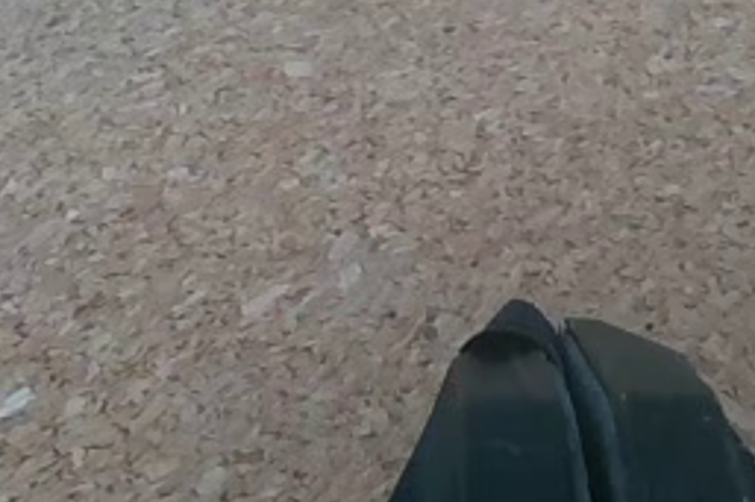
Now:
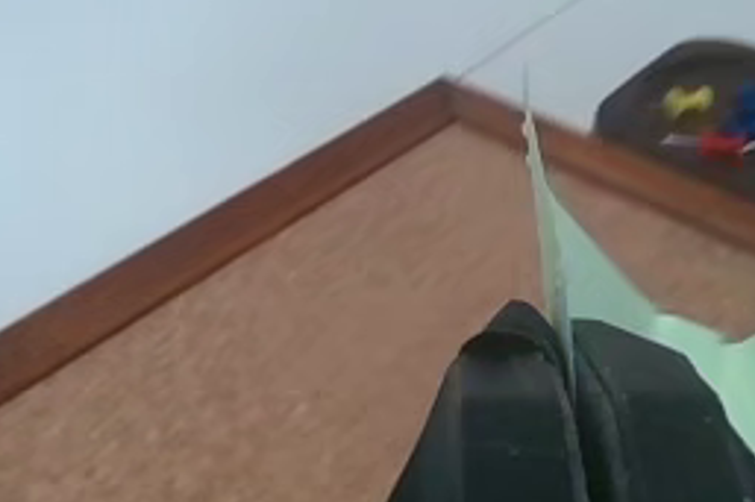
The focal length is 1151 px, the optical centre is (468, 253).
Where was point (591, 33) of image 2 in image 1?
out of view
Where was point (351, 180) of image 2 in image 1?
out of view
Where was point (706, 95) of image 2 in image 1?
out of view
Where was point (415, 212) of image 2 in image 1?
out of view
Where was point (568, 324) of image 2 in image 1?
on the gripper
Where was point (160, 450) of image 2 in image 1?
out of view
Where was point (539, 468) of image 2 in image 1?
on the gripper
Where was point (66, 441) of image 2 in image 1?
out of view
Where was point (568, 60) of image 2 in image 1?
out of view
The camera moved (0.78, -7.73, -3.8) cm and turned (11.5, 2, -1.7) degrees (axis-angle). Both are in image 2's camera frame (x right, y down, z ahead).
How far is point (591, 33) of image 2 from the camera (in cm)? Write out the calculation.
In image 1: out of view, so can't triangulate
Depth ≈ 42.3 cm
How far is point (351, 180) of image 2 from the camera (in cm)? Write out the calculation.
In image 1: out of view, so can't triangulate
Depth ≈ 31.9 cm
